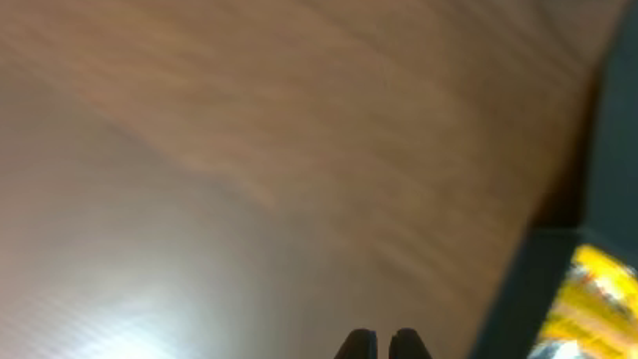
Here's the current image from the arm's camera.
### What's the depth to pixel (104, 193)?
37.2 centimeters

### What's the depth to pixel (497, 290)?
37.2 centimeters

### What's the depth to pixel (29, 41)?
37.9 centimeters

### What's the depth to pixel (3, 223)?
37.0 centimeters

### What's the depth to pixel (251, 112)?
37.8 centimeters

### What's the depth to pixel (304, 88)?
38.0 centimeters

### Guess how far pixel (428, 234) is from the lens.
37.4 centimeters

